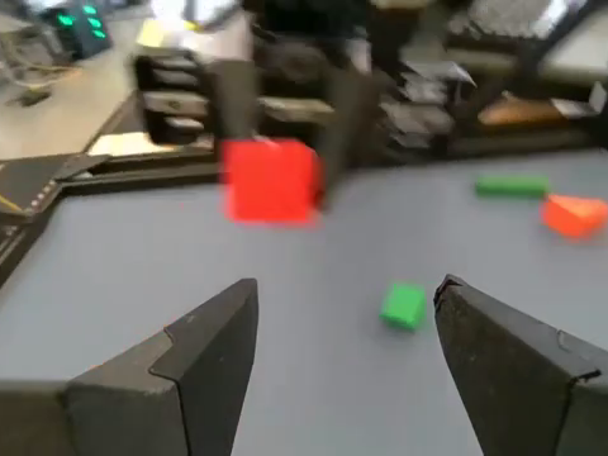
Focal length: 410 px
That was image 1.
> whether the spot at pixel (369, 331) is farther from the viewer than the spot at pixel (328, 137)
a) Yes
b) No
a
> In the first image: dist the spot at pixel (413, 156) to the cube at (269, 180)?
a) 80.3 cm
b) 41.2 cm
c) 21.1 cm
b
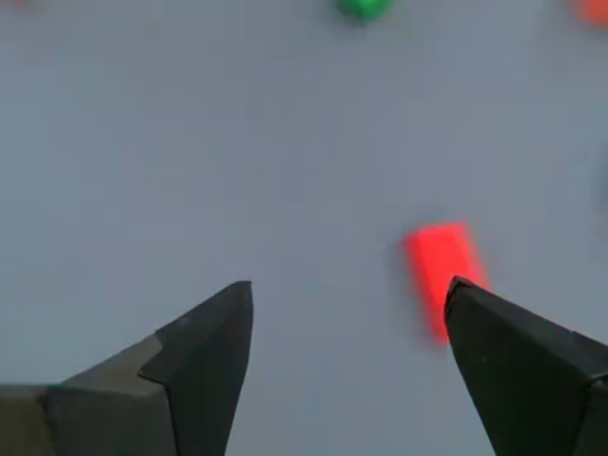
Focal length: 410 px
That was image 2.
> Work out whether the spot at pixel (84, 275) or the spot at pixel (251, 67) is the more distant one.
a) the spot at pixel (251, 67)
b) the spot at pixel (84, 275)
a
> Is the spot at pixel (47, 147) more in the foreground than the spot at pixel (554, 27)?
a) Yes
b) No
a
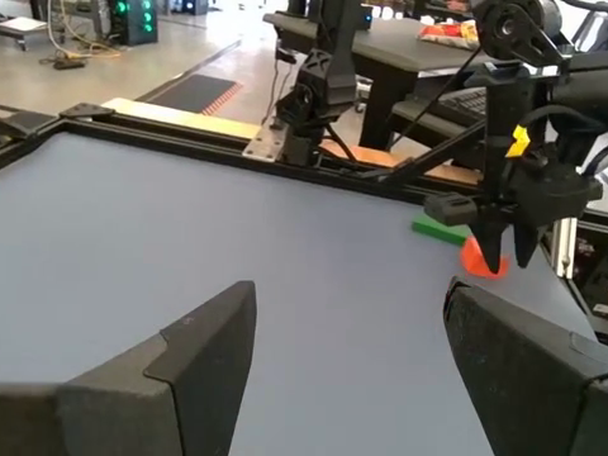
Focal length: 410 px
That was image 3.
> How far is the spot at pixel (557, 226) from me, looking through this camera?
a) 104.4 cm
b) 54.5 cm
b
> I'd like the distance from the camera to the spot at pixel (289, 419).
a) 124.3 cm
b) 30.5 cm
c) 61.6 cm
b
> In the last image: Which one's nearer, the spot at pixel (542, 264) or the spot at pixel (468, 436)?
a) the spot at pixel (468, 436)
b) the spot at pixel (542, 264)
a
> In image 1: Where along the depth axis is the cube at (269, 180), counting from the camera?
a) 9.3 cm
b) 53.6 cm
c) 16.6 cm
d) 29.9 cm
c
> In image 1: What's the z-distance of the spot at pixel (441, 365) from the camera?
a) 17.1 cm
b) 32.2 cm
b
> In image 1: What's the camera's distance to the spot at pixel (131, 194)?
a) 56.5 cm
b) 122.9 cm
a
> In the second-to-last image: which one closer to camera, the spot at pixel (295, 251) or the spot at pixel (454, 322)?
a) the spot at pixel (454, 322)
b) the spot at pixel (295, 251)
a
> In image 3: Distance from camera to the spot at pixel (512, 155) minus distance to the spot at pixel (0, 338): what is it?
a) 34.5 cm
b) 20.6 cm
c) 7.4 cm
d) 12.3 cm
c
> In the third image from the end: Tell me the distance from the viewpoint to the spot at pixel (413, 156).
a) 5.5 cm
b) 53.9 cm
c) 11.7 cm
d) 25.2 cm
b
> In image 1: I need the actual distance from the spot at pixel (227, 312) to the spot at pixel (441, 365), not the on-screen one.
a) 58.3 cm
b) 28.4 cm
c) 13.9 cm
b
